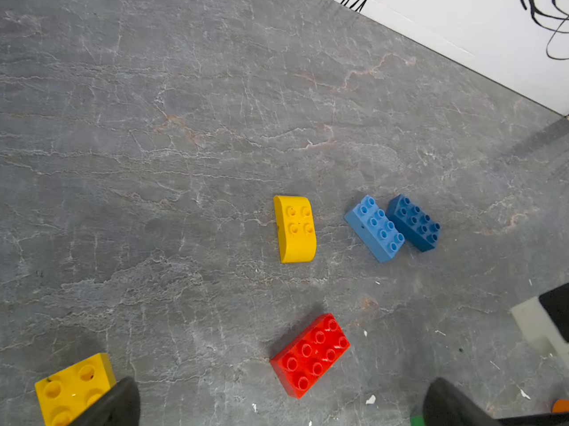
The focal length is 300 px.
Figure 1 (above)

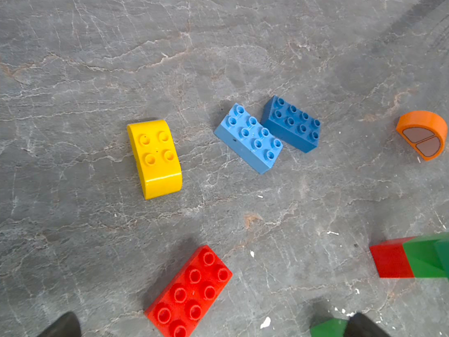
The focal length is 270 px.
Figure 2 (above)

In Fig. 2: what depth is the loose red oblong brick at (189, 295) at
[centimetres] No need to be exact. 20 cm.
